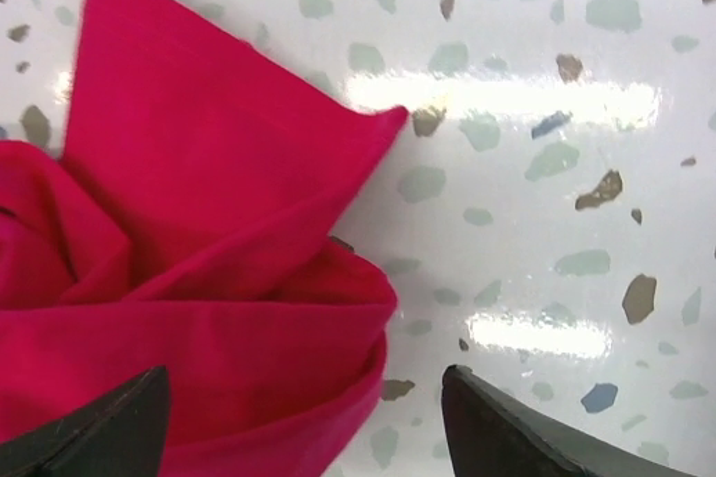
how far do I still have to push forward to be even with the cloth near (162, 252) about 8.9 cm
sideways offset the cloth near (162, 252) vs gripper left 6.2 cm
